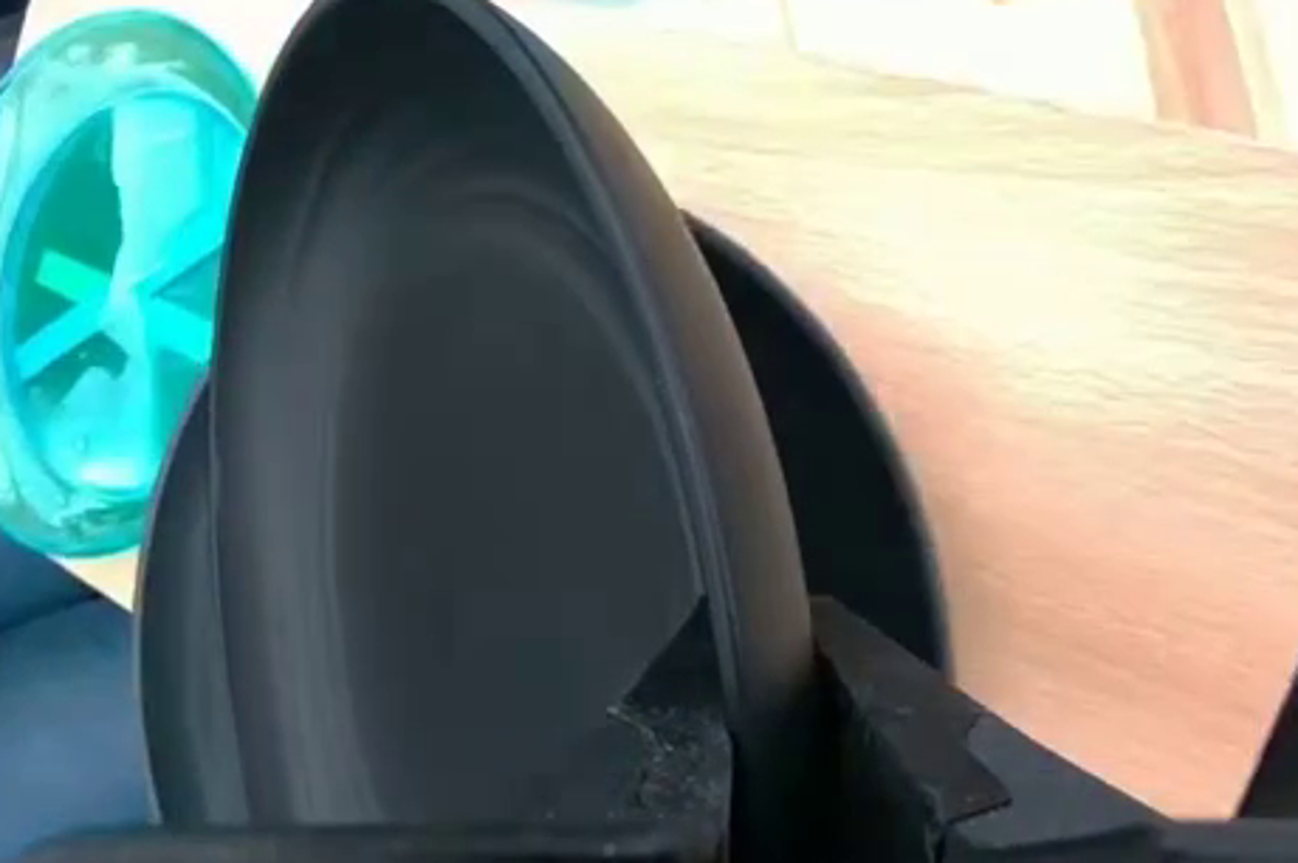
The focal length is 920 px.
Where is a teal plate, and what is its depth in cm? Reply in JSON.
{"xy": [86, 196], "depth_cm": 27.6}
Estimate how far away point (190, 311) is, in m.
0.26
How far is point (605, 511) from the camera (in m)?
0.14
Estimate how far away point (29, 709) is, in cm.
66.1
